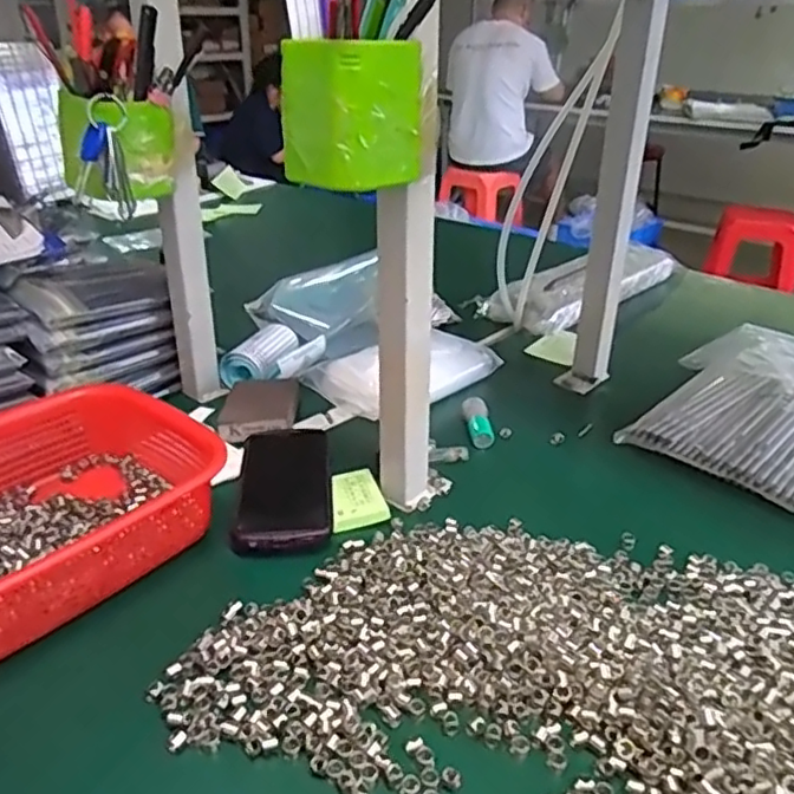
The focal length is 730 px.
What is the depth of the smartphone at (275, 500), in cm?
63.6
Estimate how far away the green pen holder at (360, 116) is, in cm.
45.5
